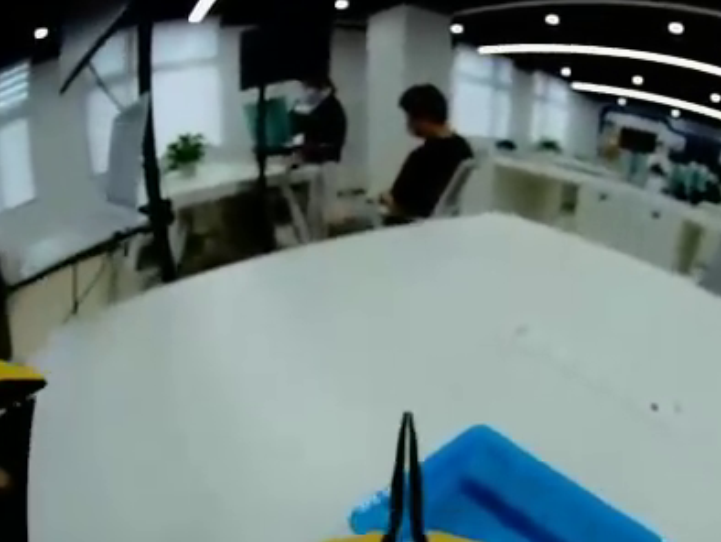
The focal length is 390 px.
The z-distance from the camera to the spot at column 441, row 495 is 24.6cm.
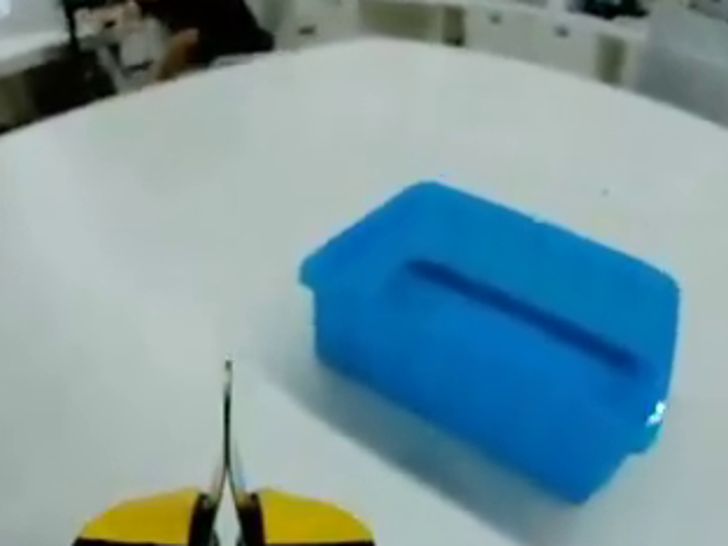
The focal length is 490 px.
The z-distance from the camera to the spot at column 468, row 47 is 253.3cm.
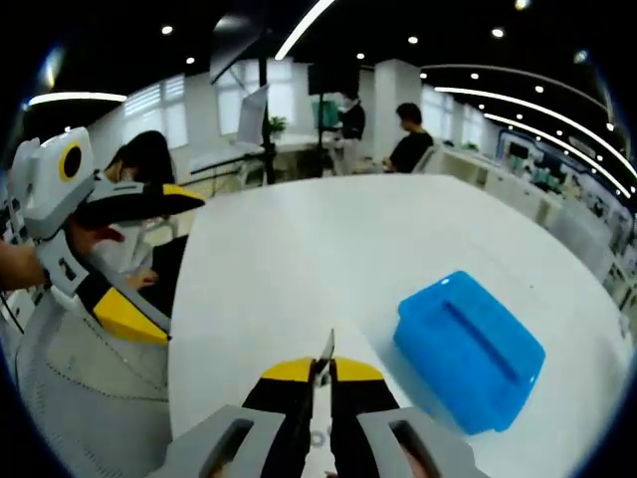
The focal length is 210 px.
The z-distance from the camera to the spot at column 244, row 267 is 32.4cm.
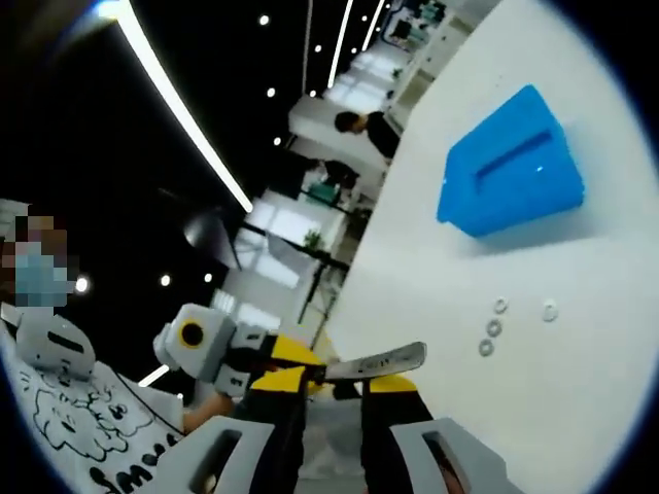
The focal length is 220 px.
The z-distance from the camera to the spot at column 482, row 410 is 11.3cm.
